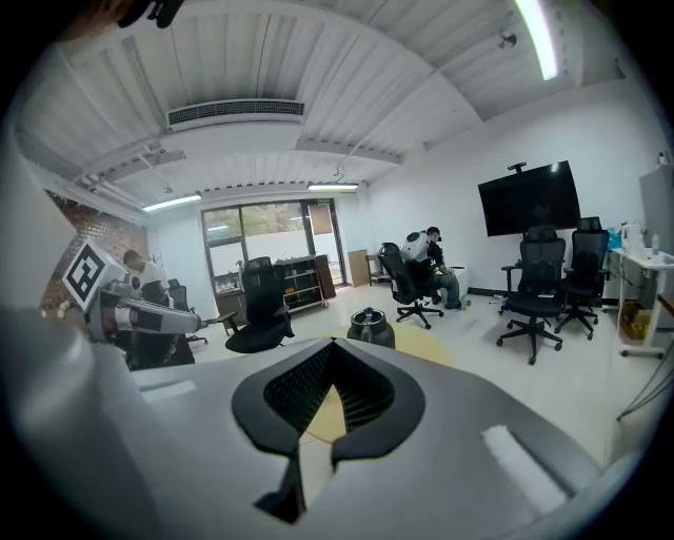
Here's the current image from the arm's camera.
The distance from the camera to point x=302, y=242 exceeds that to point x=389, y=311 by 177 centimeters.
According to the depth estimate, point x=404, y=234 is 344 centimeters from the camera.
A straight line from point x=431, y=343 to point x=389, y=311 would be 209 centimeters long.
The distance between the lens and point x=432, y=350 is 47 centimeters.
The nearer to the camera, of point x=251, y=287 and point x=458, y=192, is point x=251, y=287.
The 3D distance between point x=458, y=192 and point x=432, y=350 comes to 287 centimeters.
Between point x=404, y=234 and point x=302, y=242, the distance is 261 centimeters.
